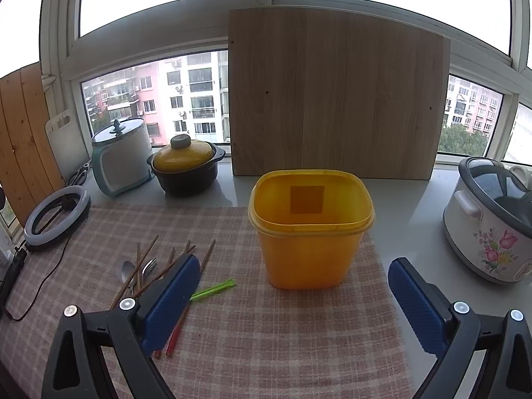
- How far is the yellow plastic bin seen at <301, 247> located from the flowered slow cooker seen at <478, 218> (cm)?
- 29.5cm
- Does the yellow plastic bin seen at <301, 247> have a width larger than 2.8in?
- yes
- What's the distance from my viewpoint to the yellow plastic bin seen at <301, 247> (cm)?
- 24.9cm
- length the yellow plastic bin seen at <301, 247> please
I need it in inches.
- 6.6in
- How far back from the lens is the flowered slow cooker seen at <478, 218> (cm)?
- 28.7cm
